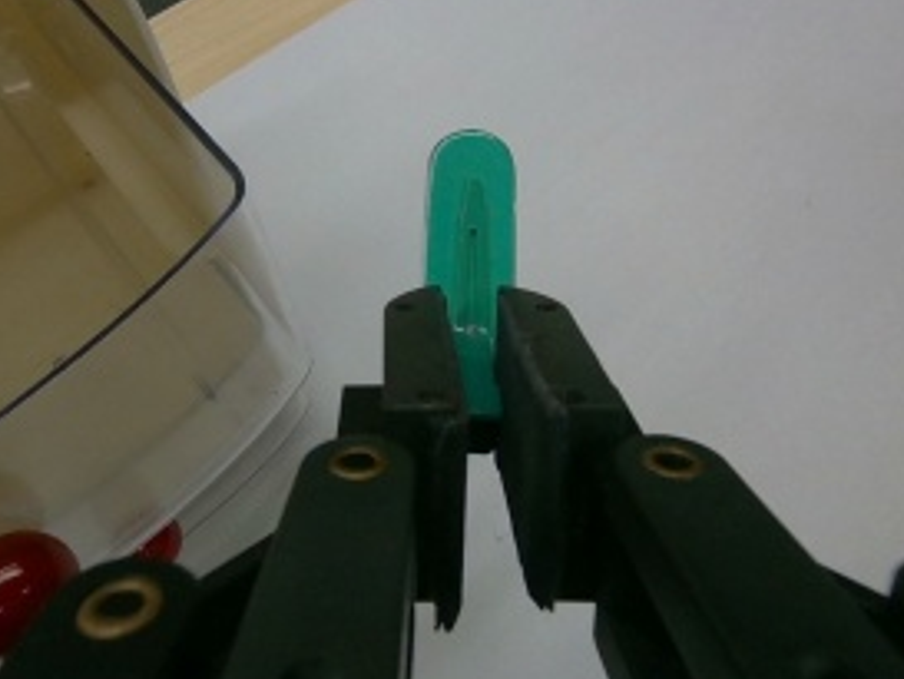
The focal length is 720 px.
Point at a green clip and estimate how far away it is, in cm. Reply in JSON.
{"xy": [471, 260], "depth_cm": 13.1}
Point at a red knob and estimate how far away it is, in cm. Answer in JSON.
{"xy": [14, 571], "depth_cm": 10.1}
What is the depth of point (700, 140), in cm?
31.8
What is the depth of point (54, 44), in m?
0.211
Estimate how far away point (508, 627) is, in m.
0.224
